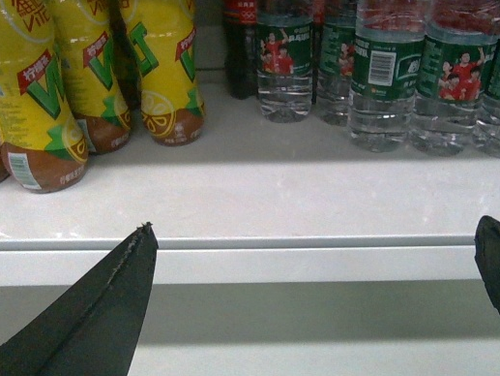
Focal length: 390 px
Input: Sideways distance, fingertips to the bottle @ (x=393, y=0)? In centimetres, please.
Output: right by 9.2cm
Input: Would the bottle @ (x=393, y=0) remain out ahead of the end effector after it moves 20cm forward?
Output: yes
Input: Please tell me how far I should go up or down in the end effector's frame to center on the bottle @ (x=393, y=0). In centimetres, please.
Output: up by 1.3cm
